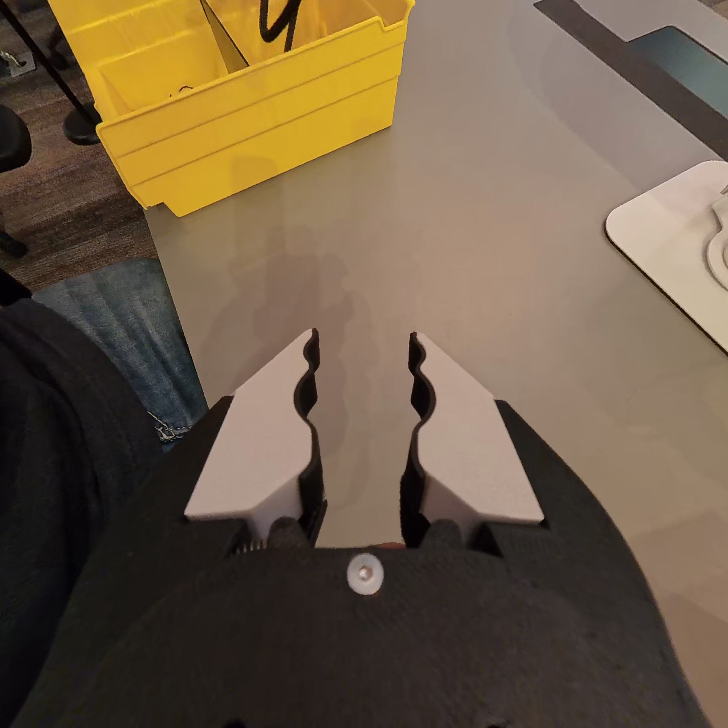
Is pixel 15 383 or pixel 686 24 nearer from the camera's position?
pixel 15 383

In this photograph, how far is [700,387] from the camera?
0.818ft

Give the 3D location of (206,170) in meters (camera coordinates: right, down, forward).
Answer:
(-0.154, -0.189, 0.298)

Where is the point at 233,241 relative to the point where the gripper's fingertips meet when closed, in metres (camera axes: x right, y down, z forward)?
(-0.136, -0.112, 0.165)

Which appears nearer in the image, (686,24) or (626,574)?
(626,574)

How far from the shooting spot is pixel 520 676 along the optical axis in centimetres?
4.0

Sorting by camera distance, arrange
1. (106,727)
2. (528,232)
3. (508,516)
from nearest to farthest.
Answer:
(106,727) < (508,516) < (528,232)

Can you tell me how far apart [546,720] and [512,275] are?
308 millimetres

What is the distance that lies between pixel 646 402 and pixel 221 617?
0.322 metres

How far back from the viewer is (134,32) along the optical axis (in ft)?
1.084

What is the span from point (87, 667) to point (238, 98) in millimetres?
348

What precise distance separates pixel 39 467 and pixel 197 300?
17.0cm

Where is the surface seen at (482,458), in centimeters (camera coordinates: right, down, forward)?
(2.9, 2.3, 7.4)

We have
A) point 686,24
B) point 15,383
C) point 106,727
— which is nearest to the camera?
point 106,727

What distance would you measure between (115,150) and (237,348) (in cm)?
18.2

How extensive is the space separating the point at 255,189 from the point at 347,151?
0.114m

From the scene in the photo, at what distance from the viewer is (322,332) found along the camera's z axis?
0.281 metres

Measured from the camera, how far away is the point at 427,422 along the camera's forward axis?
0.084m

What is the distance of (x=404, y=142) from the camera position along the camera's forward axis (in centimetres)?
35.1

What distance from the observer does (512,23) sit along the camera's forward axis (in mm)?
411

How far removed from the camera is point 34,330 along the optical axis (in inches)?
10.70

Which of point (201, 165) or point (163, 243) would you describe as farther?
point (163, 243)

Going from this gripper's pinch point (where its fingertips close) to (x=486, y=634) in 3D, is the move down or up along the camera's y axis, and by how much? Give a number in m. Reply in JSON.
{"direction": "down", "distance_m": 0.053}

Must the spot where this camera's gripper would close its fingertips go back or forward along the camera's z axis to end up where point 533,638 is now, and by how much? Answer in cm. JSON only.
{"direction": "back", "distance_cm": 11.0}

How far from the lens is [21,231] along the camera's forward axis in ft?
4.050

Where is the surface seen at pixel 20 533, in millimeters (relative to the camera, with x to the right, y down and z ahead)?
(-205, 101, 183)

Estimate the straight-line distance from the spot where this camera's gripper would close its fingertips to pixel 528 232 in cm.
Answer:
25.2
